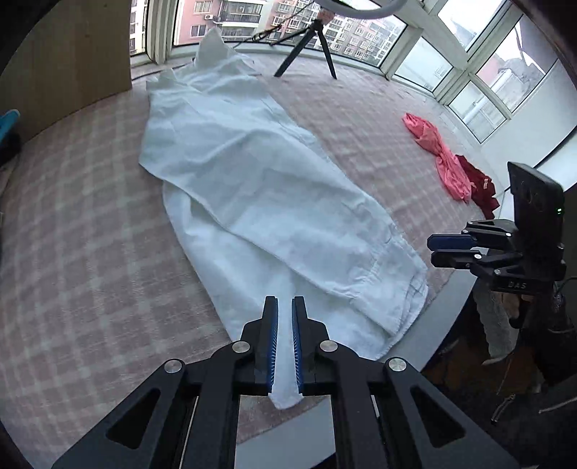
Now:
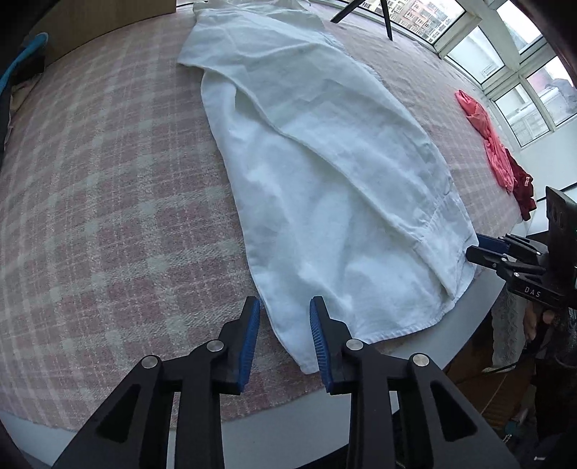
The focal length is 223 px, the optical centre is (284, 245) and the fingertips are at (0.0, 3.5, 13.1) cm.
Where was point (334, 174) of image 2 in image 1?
[277, 260]
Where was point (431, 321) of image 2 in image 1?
[376, 356]
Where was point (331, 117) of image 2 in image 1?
[272, 206]
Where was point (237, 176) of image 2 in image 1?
[205, 275]
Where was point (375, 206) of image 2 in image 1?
[310, 280]
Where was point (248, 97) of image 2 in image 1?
[201, 205]
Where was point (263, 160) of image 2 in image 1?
[222, 258]
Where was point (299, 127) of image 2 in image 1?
[245, 224]
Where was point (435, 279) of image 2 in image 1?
[374, 324]
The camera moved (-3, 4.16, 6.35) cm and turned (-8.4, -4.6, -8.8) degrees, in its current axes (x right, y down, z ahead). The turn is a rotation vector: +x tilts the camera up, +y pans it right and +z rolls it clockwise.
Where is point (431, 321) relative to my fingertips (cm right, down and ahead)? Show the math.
Match in image 1: (376, 356)
Lens distortion: too large to triangulate
Depth ≈ 17.4 cm
Right of the camera ≈ 14.3 cm
Down from the camera ≈ 7.4 cm
From the fingertips = (right, down, depth) - fingertips = (14.3, 7.4, 17.4) - (0.0, 3.5, 13.1) = (14.3, 3.9, 4.3) cm
If I closed now, would that point be between the fingertips? no
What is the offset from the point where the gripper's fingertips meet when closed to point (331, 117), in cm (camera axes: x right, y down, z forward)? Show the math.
Match in image 1: (272, 206)
Lens distortion: too large to triangulate
Depth ≈ 18.2 cm
Right of the camera ≈ 4.4 cm
Down from the camera ≈ -12.0 cm
From the fingertips = (right, down, depth) - fingertips = (4.4, -12.0, 18.2) - (0.0, 3.5, 13.1) = (4.4, -15.5, 5.1) cm
If I closed now, would that point be between the fingertips? no
